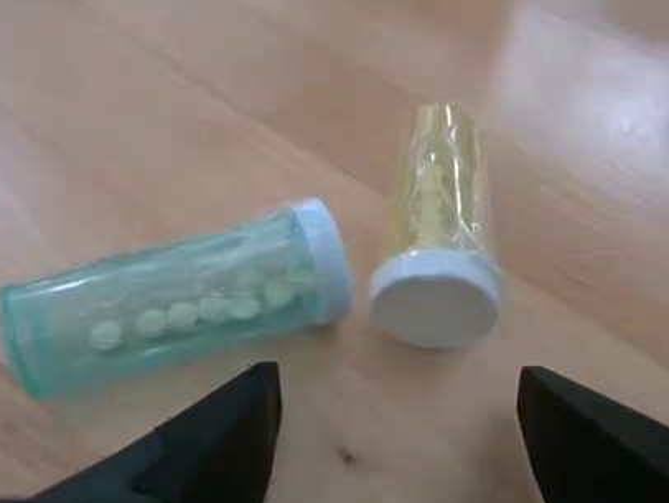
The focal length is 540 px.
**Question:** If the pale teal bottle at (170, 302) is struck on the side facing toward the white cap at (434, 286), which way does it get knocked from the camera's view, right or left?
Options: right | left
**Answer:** left

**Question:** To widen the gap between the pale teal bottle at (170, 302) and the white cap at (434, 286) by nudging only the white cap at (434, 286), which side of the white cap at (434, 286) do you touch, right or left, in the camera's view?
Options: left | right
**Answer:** left

